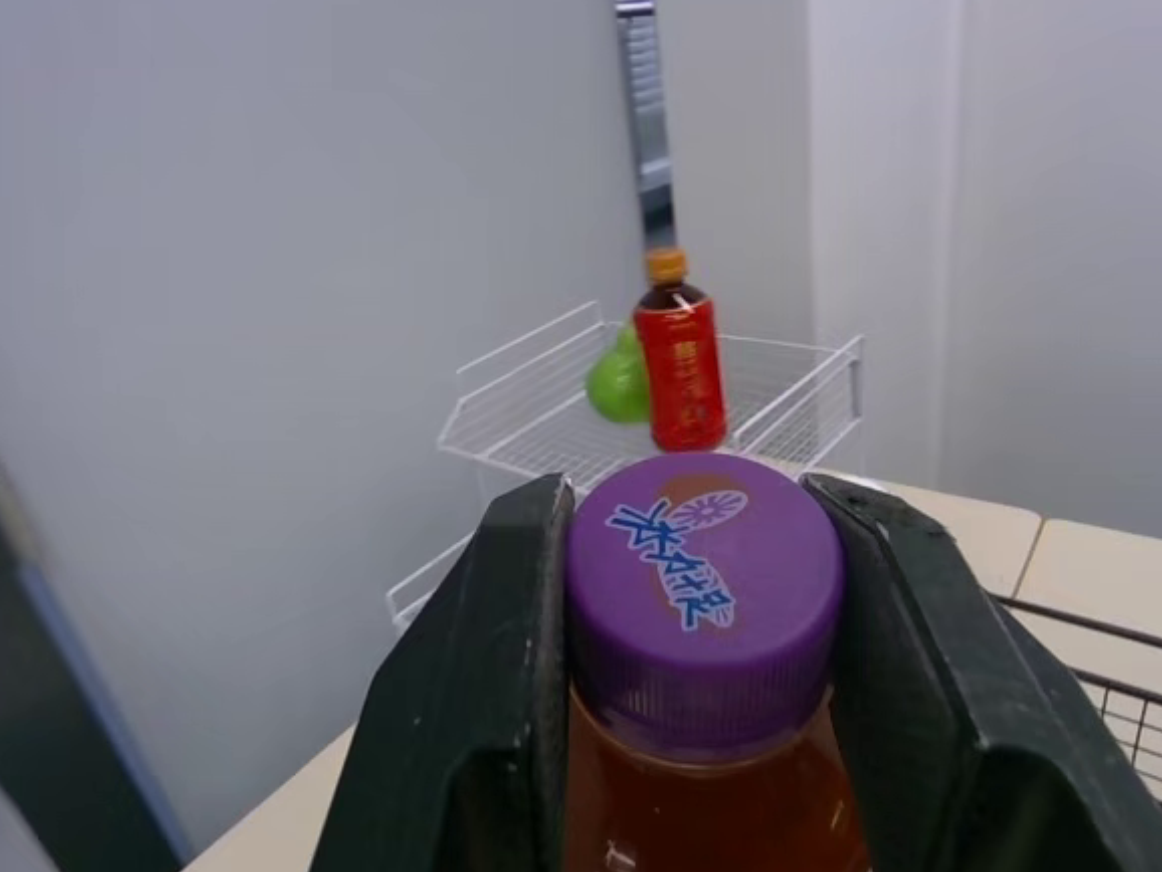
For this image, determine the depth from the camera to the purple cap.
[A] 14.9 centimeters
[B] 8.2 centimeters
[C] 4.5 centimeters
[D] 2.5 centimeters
[B]
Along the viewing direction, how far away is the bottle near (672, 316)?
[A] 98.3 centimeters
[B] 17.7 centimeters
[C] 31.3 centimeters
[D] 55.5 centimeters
[D]
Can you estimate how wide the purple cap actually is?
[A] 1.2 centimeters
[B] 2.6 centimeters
[B]
